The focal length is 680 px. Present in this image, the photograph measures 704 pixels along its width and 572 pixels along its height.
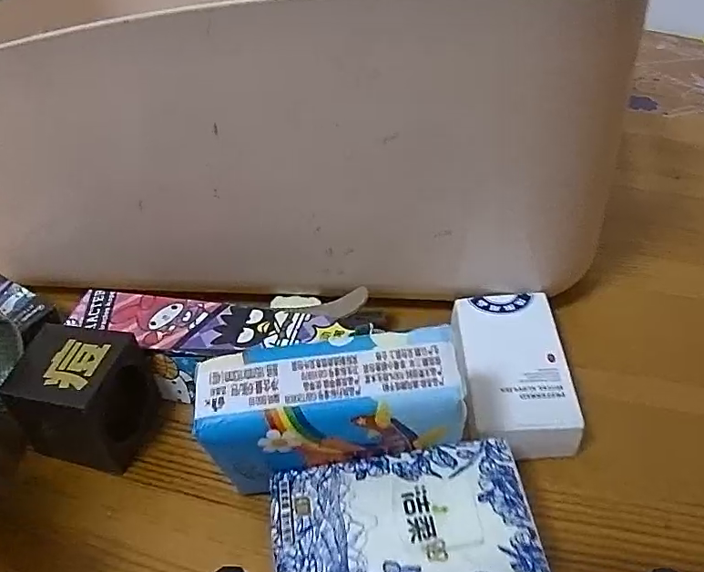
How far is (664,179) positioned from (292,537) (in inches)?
10.31

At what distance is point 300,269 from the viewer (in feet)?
0.789

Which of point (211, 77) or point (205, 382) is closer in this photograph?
point (205, 382)

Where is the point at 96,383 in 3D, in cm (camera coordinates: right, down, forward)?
(-7.8, 2.6, 19.5)

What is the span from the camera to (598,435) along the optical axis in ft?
0.645

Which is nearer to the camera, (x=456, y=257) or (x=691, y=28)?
(x=456, y=257)

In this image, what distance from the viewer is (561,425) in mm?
183

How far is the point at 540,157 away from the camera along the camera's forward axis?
0.194m

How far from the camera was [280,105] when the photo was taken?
194mm

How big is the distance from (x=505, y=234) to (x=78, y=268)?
17.0 cm

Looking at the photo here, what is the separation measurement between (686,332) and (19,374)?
0.766 ft

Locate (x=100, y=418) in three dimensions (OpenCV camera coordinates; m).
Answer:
(-0.077, 0.037, 0.194)

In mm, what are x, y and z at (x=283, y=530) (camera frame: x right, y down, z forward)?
(-18, 59, 158)

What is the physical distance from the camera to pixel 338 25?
174 mm

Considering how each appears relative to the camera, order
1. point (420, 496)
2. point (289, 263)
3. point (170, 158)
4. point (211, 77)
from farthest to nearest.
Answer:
point (289, 263), point (170, 158), point (211, 77), point (420, 496)

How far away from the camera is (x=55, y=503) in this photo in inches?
7.89

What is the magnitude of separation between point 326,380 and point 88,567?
9.6 cm

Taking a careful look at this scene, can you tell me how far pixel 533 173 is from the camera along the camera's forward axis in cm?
19.8

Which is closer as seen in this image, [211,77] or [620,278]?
[211,77]

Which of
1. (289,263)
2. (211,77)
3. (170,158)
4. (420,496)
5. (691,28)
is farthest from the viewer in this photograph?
(691,28)

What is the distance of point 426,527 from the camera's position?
0.153m

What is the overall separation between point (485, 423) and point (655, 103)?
0.987ft
